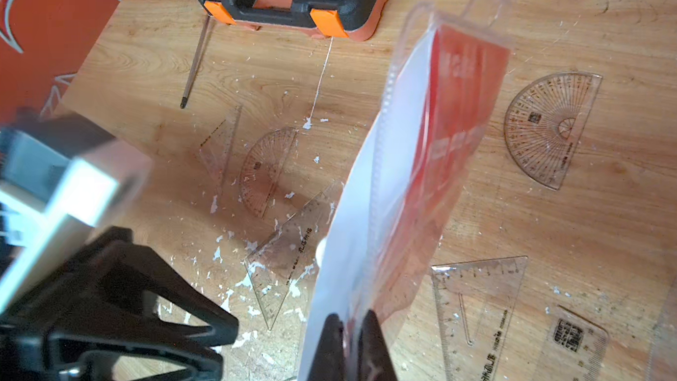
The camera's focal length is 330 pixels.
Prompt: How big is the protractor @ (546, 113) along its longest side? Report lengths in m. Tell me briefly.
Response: Along its longest axis, the protractor @ (546, 113) measures 0.089 metres.

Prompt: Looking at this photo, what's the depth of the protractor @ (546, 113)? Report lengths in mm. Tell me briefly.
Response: The protractor @ (546, 113) sits 276 millimetres from the camera.

